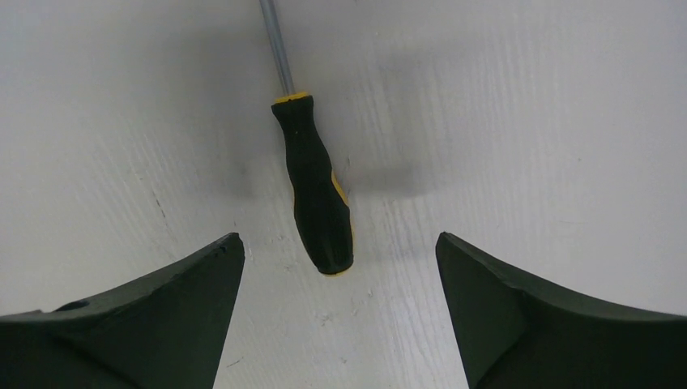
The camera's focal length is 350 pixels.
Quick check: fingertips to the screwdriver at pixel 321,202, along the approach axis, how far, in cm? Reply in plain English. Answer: It's 1.2cm.
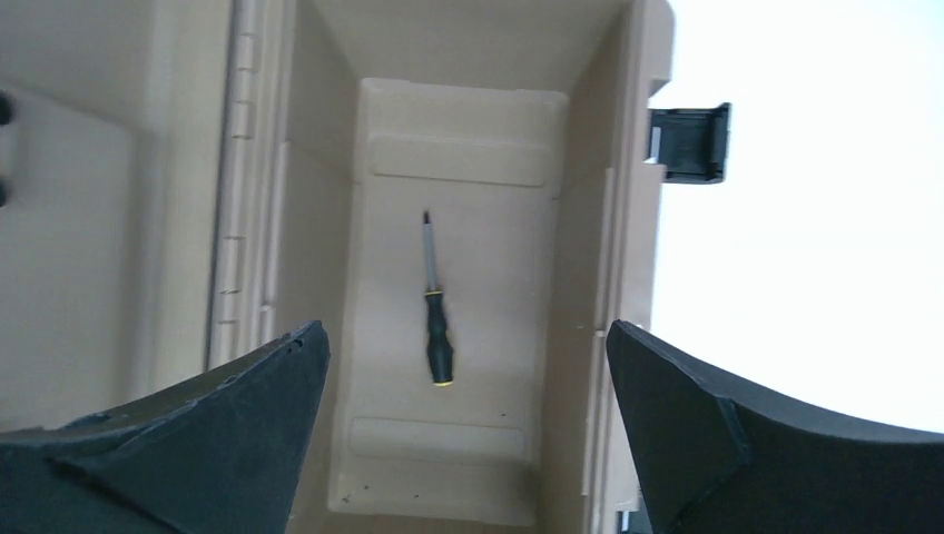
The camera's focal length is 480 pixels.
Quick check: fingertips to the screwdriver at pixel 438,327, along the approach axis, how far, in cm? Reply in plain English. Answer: It's 15.6cm.
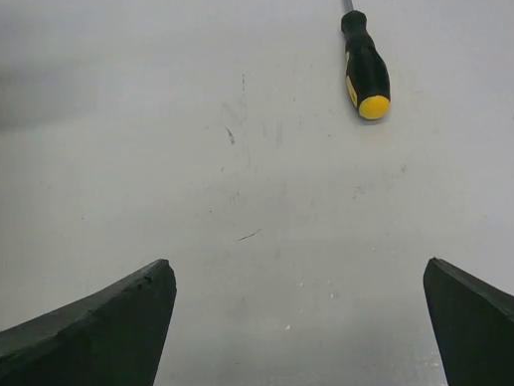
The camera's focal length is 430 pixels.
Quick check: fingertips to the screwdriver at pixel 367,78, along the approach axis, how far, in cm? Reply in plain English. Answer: It's 14.0cm.
